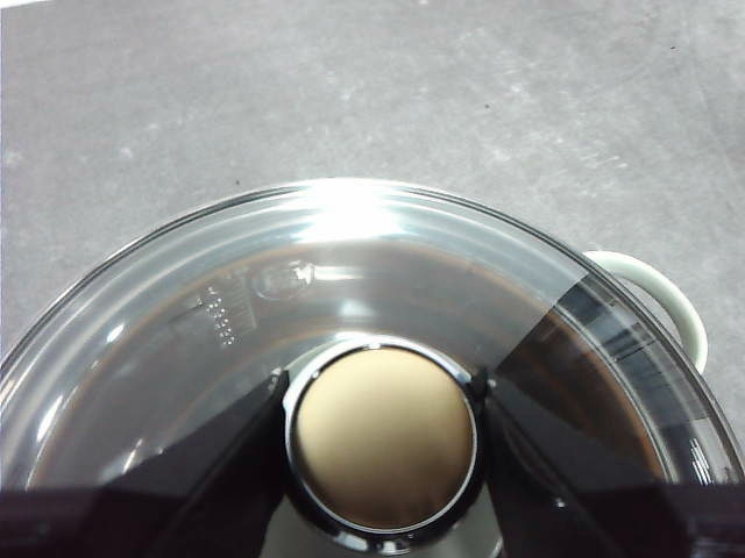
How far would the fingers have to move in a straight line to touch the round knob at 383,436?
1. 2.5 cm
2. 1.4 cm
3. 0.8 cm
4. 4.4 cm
1. 2.5 cm
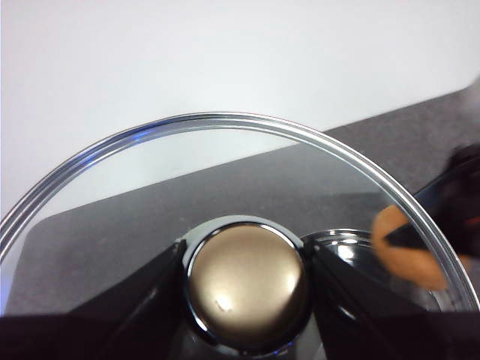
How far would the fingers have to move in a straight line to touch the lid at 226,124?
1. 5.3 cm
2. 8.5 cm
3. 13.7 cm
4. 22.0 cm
2. 8.5 cm
